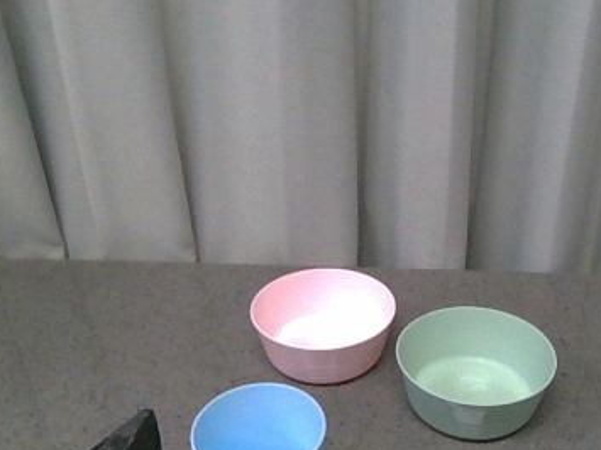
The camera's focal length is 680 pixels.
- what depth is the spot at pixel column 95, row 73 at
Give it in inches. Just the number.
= 24.8
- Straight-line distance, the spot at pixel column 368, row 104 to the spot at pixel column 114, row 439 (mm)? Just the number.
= 598
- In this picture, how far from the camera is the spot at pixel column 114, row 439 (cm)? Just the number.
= 9.0
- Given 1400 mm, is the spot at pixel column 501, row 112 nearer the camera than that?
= Yes
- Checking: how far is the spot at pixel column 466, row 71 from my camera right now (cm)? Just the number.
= 60.5
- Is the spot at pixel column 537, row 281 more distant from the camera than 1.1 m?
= No
